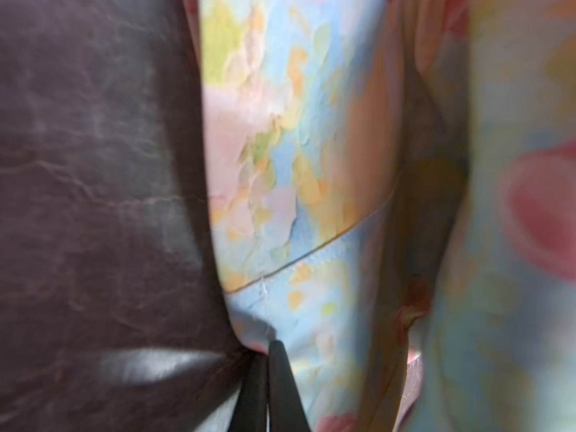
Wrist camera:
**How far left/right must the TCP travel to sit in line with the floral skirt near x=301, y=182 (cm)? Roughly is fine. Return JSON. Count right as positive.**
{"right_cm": 1}

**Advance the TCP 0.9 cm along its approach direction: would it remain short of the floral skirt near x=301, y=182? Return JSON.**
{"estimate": true}

